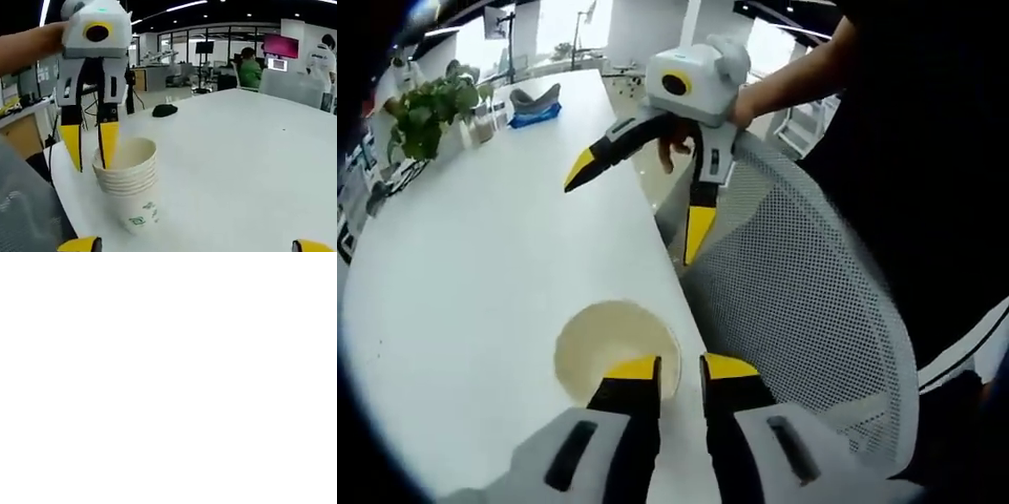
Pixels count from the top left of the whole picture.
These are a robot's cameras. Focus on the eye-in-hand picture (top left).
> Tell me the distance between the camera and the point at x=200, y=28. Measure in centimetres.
506.6 cm
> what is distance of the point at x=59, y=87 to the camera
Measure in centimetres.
17.5 cm
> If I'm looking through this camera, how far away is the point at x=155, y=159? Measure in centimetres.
18.9 cm
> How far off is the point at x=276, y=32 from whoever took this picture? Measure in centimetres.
404.9 cm
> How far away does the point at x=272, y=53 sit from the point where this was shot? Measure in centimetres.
241.9 cm
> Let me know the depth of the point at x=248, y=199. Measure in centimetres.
25.4 cm
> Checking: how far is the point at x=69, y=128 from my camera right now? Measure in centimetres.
17.2 cm
